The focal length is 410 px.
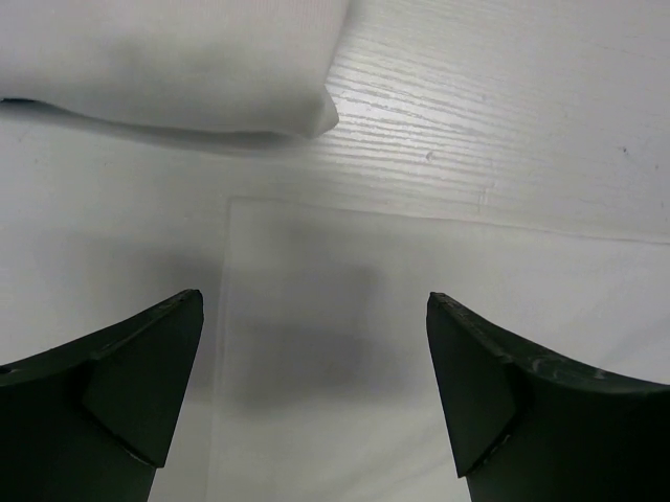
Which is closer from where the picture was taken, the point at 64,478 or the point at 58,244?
the point at 64,478

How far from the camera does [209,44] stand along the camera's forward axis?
105 millimetres

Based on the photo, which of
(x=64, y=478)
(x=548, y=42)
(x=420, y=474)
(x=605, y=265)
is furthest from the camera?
(x=420, y=474)

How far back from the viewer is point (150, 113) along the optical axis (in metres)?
0.122

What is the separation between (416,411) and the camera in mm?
216

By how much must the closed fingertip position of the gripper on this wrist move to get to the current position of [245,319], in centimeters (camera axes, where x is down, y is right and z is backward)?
(1.5, -3.4, -5.1)

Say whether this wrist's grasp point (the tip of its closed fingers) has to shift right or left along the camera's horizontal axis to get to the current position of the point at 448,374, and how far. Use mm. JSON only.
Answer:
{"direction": "right", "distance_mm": 41}

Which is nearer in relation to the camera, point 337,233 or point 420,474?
point 337,233

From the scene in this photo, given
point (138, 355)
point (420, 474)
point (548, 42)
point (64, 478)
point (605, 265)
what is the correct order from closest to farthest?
point (64, 478), point (138, 355), point (548, 42), point (605, 265), point (420, 474)

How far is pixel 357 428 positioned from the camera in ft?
0.709

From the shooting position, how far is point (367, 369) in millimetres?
209

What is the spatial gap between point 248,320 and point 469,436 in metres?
0.123

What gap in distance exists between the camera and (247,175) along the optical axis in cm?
18.5

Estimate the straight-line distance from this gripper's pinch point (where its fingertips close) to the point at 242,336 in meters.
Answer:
0.068

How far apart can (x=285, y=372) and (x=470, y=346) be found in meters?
0.125

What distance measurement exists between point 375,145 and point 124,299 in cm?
13.9

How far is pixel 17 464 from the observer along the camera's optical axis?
0.216 feet

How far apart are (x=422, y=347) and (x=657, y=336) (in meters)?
0.125

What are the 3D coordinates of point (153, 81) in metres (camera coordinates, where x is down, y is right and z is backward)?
(-0.047, -0.047, -0.110)

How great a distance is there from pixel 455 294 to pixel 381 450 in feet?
0.308

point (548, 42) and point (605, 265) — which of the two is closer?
point (548, 42)

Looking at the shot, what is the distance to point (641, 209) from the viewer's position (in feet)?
0.647

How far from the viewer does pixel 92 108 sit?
0.124m

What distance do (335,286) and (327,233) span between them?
0.026 meters

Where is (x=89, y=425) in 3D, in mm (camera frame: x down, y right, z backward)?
(34, -48, -82)

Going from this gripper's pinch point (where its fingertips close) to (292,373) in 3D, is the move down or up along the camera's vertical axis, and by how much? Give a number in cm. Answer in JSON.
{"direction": "down", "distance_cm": 4.3}

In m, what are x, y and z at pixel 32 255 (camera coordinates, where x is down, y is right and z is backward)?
(0.000, -0.137, -0.189)
